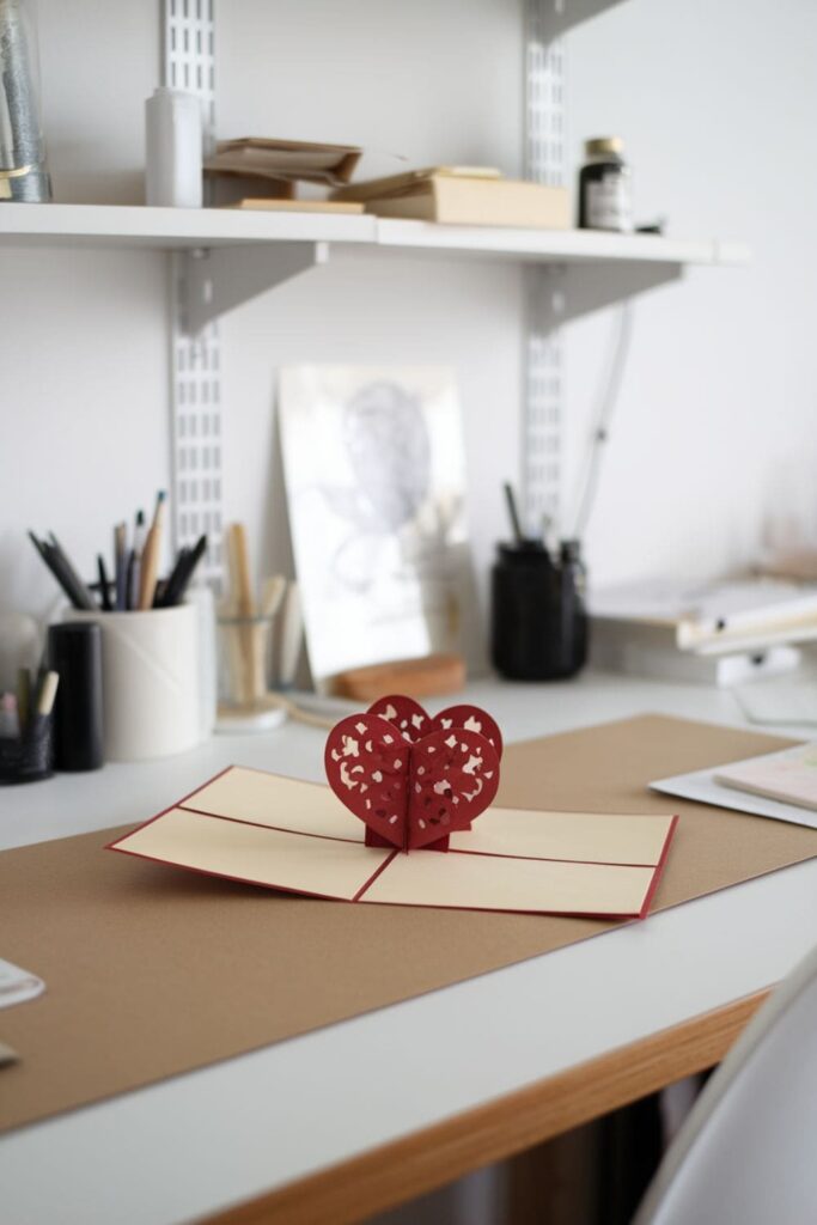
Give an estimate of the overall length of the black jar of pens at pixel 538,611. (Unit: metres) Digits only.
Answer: 0.11
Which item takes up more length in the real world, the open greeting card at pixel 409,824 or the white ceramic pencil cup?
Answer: open greeting card
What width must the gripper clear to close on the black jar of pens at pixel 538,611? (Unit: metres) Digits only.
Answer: 0.07
